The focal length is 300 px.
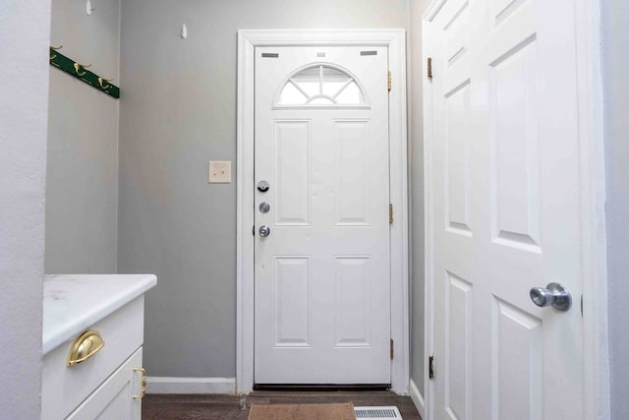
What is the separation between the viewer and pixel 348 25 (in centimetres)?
176

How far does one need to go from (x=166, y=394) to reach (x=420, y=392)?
1.44 m

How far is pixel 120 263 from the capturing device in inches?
69.8

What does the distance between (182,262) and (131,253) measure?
313mm

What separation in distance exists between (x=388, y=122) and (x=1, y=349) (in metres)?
1.75

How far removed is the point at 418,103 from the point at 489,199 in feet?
2.80

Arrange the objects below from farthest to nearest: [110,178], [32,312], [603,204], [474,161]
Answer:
[110,178] → [474,161] → [603,204] → [32,312]

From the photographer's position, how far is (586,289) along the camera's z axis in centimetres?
63

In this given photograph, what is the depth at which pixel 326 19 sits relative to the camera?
1762mm

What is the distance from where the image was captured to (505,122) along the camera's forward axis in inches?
35.0

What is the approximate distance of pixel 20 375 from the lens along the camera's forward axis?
16.3 inches

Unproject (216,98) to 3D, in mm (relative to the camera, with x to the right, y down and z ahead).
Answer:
(-585, -664, 1771)

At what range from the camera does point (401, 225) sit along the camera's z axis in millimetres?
1737

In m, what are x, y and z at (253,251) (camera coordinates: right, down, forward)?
(-0.36, 0.24, 1.75)

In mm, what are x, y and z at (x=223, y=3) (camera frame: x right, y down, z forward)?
(-545, -1236, 1772)

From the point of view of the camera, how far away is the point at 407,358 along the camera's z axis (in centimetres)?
171

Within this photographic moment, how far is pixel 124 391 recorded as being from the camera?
78 centimetres

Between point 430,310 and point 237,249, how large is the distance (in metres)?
1.09

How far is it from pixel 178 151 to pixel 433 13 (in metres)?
1.54

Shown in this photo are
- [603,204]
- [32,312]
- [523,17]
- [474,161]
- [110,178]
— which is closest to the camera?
[32,312]

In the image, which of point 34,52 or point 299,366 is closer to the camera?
point 34,52

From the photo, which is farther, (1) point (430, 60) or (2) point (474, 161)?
(1) point (430, 60)

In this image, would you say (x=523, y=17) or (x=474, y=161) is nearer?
(x=523, y=17)
